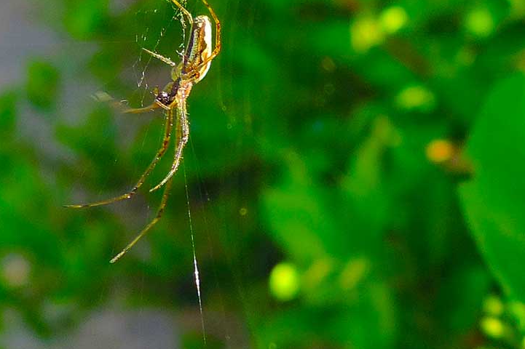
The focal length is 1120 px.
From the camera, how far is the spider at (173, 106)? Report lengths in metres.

0.092 m.

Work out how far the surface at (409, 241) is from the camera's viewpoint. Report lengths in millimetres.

100 mm.

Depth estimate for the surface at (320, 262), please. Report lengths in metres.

0.092 m.

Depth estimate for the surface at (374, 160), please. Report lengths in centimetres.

9.5 cm.

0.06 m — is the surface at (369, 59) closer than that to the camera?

No.

